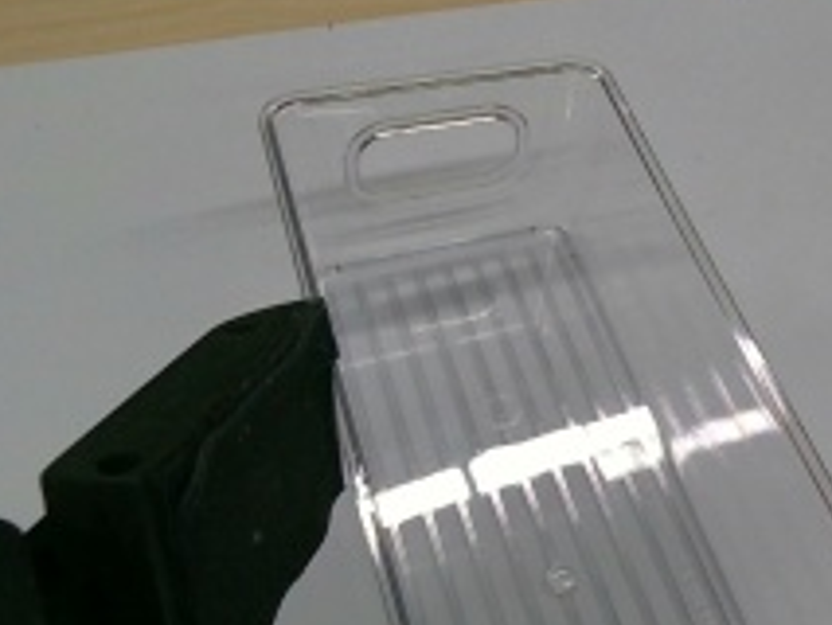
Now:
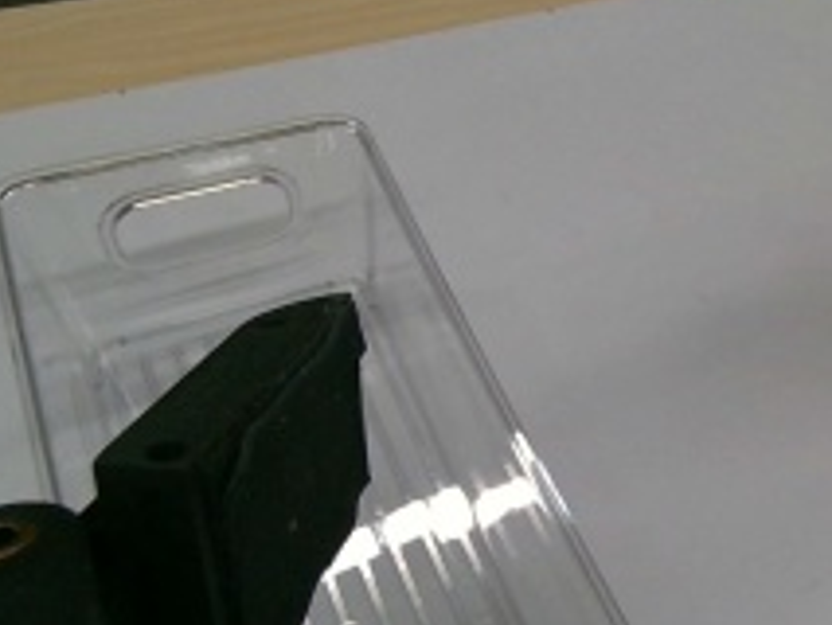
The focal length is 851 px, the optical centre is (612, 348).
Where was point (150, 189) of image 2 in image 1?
[398, 119]
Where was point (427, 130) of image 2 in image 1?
[621, 85]
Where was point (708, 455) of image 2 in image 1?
out of view
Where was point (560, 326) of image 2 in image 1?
[754, 290]
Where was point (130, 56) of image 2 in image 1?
out of view
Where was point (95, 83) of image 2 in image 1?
[298, 16]
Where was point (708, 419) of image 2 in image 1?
out of view
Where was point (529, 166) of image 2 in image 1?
[720, 127]
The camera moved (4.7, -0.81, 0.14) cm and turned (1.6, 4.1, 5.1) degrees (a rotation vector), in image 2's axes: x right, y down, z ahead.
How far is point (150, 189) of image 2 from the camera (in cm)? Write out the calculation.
Match in image 1: (398, 119)
Lens distortion: small
With the camera's turn undone = (398, 119) rotated by (-1.6, -4.1, -5.1) degrees = (315, 163)
Shift in x = 315 - 150 = 165 px
Pixels from centre = 315 - 612 = -297 px
Depth = (focal length × move right - pixels from centre × move ahead) / shift = (851 × 4.7 - (-297) × 0.14) / 165 = (3999.7 - (-41.58)) / 165 = 4041.28 / 165 = 24.5 cm
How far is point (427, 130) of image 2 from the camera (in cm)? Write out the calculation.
Match in image 1: (621, 85)
Lens distortion: small
With the camera's turn undone = (621, 85) rotated by (-1.6, -4.1, -5.1) degrees = (538, 113)
Shift in x = 538 - 427 = 111 px
Pixels from centre = 538 - 612 = -74 px
Depth = (focal length × move right - pixels from centre × move ahead) / shift = (851 × 4.7 - (-74) × 0.14) / 111 = (3999.7 - (-10.36)) / 111 = 4010.06 / 111 = 36.1 cm
